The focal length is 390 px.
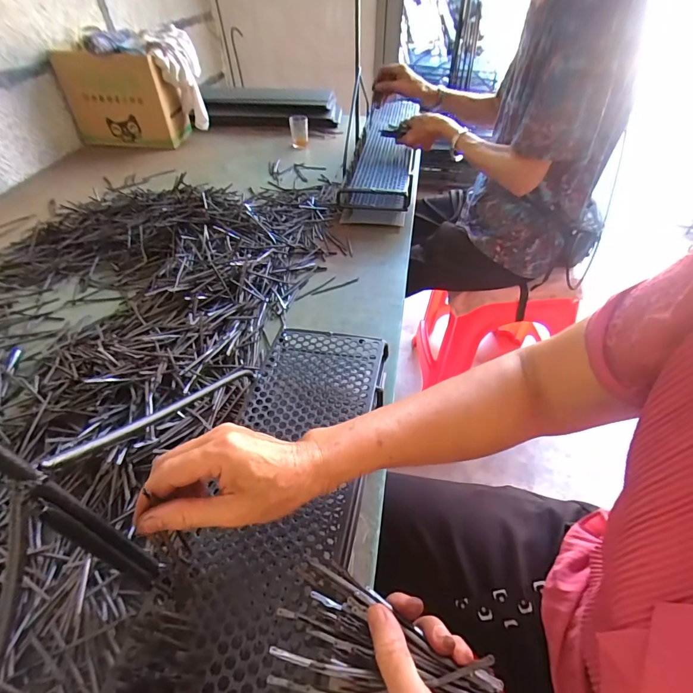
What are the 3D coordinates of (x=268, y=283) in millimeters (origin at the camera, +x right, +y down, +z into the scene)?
(-143, -115, 708)

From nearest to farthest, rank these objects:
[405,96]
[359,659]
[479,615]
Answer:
[359,659] < [479,615] < [405,96]

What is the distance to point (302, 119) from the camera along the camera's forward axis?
119.1 centimetres

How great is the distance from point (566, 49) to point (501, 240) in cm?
34.2

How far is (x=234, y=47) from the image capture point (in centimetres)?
188.2

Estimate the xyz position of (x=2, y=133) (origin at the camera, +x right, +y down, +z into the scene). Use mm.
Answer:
(-921, -571, 1038)

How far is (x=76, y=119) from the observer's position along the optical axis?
4.038 ft

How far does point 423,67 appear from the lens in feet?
7.085

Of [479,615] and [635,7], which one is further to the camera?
[635,7]

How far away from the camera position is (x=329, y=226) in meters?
0.872

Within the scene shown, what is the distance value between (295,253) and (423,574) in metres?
0.596

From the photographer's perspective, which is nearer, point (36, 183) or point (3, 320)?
point (3, 320)

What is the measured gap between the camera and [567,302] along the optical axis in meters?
0.960

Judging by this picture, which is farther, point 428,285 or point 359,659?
point 428,285

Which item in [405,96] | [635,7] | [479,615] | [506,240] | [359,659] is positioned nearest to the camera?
[359,659]

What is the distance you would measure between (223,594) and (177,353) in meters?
0.325

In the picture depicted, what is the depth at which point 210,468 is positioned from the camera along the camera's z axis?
253 mm

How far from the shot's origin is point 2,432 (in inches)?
19.71

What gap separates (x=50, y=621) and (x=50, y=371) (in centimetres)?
34.6

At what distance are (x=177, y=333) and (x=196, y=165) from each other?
812 millimetres

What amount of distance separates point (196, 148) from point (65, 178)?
15.06 inches

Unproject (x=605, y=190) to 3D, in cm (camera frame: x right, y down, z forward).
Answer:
(57.8, -34.7, 86.5)

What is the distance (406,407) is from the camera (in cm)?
33.2
